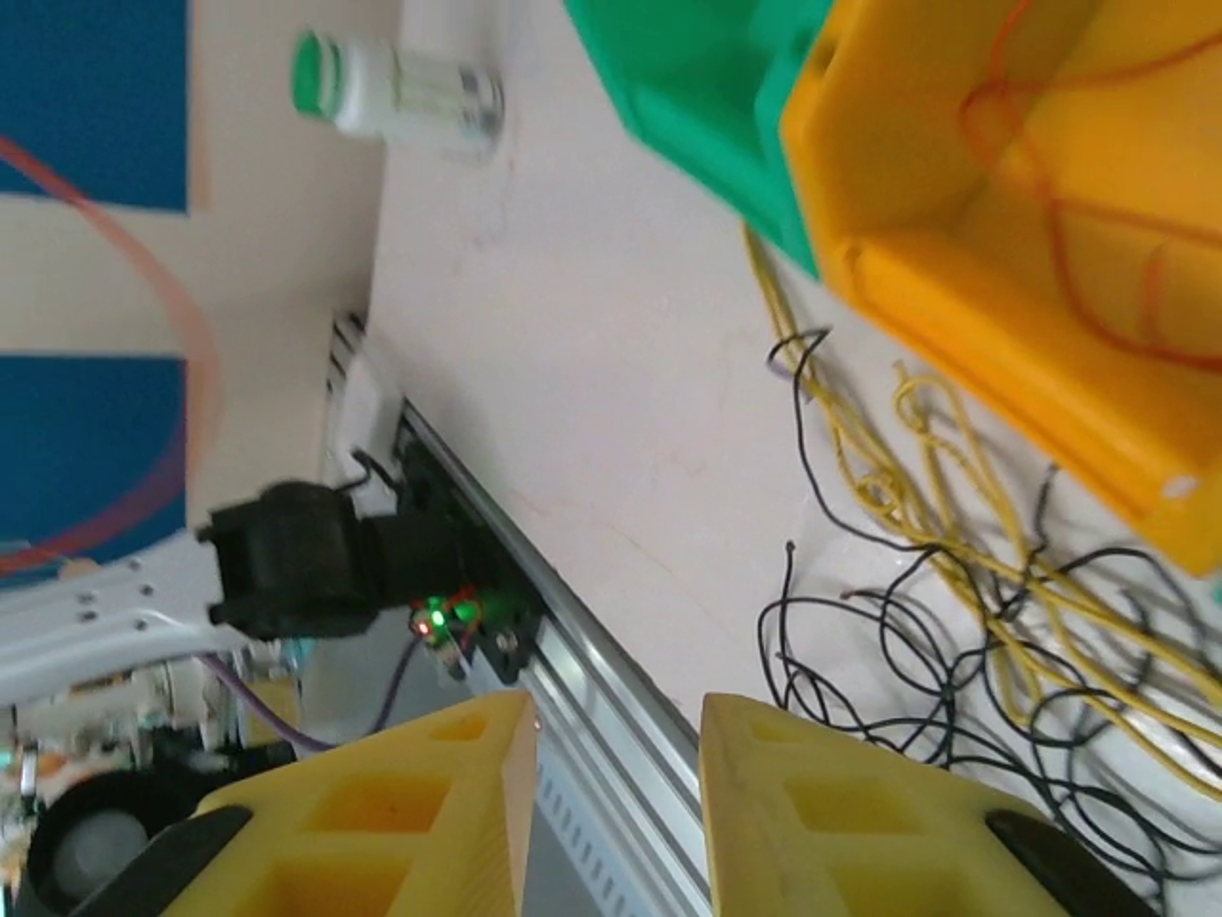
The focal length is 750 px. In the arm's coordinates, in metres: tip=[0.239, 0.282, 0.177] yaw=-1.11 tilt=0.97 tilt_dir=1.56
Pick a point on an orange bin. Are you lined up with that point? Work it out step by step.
Orange bin: at (1007, 163)
Where the gripper would land if it went straight down: (1123, 557)
Offset right in the picture ≈ -0.030 m
Offset up in the picture ≈ 0.104 m
Picture right, in the arm's axes = (cos(yaw), sin(yaw)) = (cos(-1.11), sin(-1.11)) = (0.445, -0.896)
Picture up, in the arm's axes = (-sin(yaw), cos(yaw)) = (0.896, 0.445)
Move = offset right × picture right + offset up × picture up = -0.030 × (0.445, -0.896) + 0.104 × (0.896, 0.445) = (0.080, 0.073) m
Target = tip + move = (0.239, 0.282) + (0.080, 0.073) = (0.319, 0.355) m
Length of the move = √(0.080² + 0.073²) = 0.108 m
Lined up (within 0.02 m)? 0.108 ≥ 0.02, so no
